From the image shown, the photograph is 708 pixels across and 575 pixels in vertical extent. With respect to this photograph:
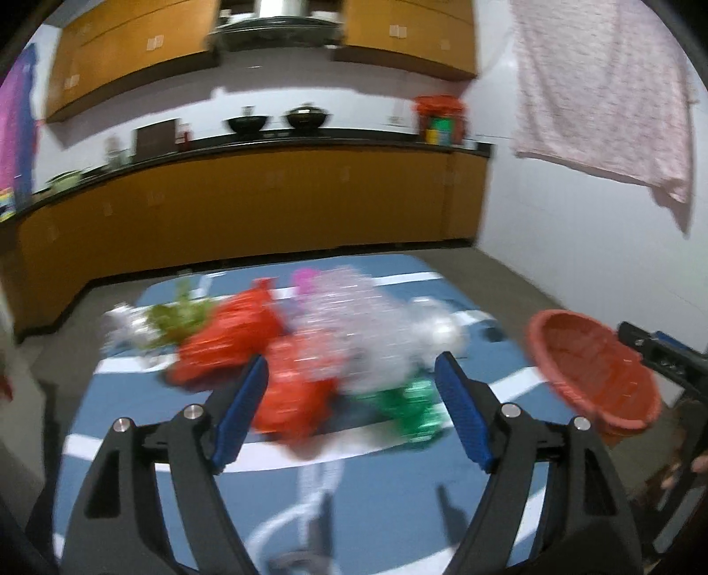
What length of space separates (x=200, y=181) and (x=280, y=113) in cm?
84.4

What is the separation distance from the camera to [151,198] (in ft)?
4.003

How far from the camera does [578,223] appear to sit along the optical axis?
110.1 centimetres

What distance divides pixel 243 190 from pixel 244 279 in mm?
1183

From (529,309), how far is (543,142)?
1.032 m

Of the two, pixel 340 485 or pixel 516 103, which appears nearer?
pixel 340 485

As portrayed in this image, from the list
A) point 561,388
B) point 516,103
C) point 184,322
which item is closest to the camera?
point 561,388

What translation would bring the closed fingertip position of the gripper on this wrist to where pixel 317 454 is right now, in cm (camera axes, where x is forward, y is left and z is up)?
(5.9, 2.8, -9.8)

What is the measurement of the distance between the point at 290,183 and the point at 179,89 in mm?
1302

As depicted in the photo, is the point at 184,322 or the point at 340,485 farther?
the point at 184,322

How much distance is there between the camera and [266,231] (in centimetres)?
155.8

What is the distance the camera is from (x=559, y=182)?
1169mm

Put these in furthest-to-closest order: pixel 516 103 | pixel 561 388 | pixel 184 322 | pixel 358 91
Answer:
pixel 358 91, pixel 516 103, pixel 184 322, pixel 561 388

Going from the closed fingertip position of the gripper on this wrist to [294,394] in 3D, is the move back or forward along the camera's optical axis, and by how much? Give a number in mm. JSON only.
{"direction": "forward", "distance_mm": 49}

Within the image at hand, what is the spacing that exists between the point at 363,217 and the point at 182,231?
113.9 centimetres

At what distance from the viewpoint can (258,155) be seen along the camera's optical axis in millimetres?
1326

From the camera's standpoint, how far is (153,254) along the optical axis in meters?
1.381

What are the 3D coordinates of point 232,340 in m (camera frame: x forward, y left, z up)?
(0.243, 0.118, -0.050)

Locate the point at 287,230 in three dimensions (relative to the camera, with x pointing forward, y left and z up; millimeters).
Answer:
(1597, 402, 360)

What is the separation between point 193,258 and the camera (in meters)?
1.492

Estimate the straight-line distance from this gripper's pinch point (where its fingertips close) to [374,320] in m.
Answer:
0.082

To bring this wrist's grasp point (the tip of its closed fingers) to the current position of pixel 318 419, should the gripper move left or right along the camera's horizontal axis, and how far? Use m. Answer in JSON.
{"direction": "left", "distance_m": 0.027}

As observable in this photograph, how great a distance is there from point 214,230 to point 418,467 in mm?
1629

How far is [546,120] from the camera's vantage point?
3.550ft

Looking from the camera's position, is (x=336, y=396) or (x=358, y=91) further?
(x=358, y=91)

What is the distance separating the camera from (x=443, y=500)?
14.9cm

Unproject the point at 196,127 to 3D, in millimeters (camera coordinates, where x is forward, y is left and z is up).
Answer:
(1499, 1161, 1205)
